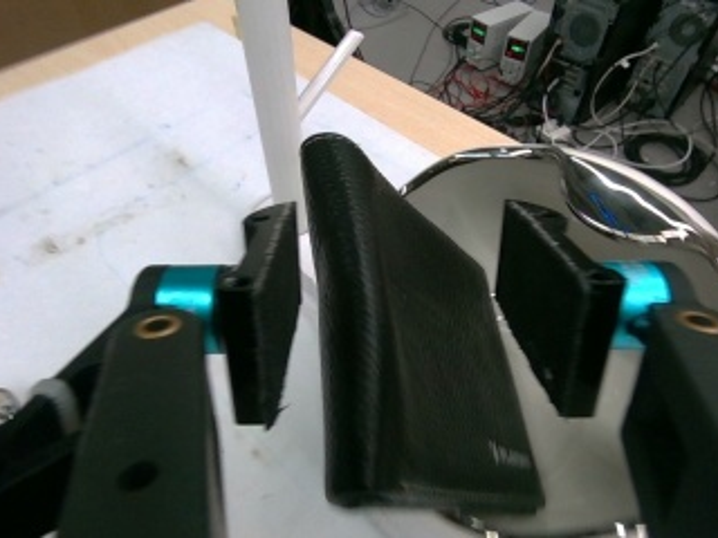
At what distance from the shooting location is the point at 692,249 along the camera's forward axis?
0.444ft

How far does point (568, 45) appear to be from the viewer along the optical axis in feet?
4.157

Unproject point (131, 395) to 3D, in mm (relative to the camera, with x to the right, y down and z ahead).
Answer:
(-28, 15, 59)

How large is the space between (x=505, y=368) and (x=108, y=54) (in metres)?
0.467

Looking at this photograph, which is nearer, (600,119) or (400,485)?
(400,485)

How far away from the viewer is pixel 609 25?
3.810 ft

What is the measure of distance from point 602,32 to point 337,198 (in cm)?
133.1

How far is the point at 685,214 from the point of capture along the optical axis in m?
0.137

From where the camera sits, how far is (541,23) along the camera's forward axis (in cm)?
148.3

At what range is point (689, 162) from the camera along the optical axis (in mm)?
1264

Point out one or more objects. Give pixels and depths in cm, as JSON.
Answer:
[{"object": "shiny metal bowl", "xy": [672, 211], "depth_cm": 13.7}, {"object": "black textured wallet", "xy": [402, 337], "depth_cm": 12.3}]

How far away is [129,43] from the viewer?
46.0 cm

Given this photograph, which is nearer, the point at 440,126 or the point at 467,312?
the point at 467,312

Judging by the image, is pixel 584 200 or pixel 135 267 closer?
pixel 584 200

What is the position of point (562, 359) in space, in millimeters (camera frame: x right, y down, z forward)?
(38, 17, 90)

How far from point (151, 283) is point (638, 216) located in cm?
13.0

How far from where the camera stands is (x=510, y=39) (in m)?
1.481

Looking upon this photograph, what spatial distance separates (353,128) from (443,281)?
0.225 metres
